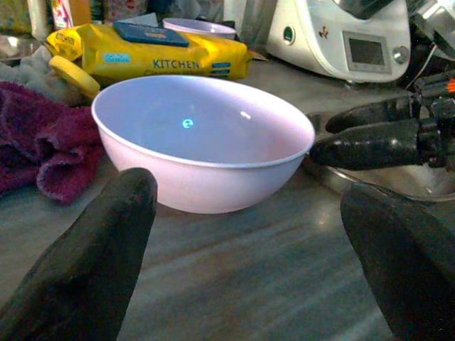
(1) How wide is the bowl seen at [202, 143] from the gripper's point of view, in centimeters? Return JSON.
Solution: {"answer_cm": 10.9}
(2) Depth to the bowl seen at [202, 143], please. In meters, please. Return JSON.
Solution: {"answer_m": 0.238}
